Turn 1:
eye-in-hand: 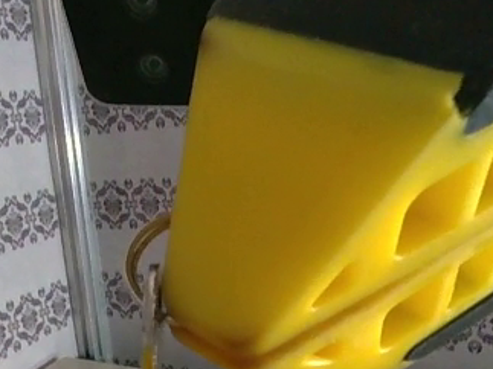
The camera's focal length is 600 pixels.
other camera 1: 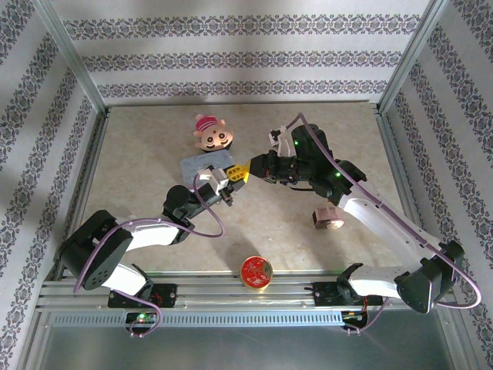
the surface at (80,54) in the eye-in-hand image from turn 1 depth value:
6.2in.
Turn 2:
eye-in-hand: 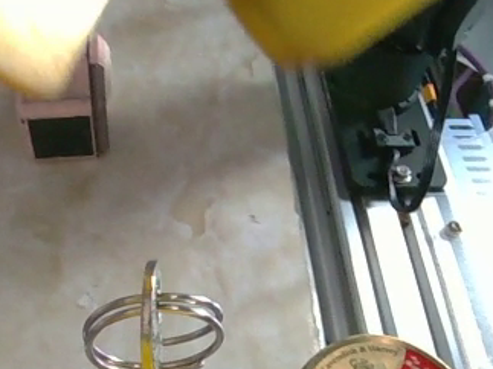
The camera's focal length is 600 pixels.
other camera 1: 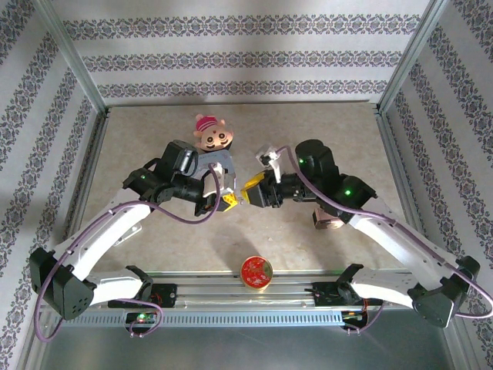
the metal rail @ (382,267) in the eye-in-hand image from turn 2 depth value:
16.1in.
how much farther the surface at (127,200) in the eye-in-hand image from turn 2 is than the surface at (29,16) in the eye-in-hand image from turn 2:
13.8in.
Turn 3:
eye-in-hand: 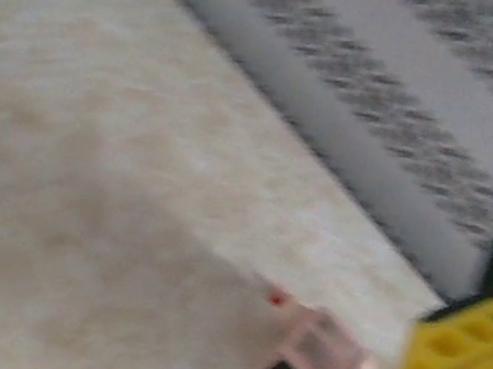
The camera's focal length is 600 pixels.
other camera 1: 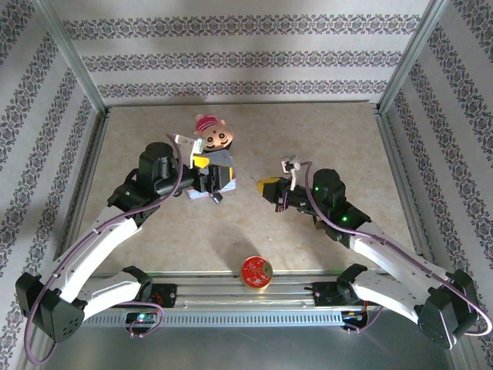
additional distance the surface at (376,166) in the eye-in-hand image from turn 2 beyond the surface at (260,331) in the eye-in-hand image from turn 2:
3.2in.
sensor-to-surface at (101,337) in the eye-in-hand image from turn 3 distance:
16.7in.
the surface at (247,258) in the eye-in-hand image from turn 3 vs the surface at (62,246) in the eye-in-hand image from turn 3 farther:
The surface at (247,258) in the eye-in-hand image from turn 3.
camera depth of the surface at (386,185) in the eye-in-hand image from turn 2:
17.3in.
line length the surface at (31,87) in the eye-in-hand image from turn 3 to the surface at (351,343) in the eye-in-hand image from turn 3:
14.4in.
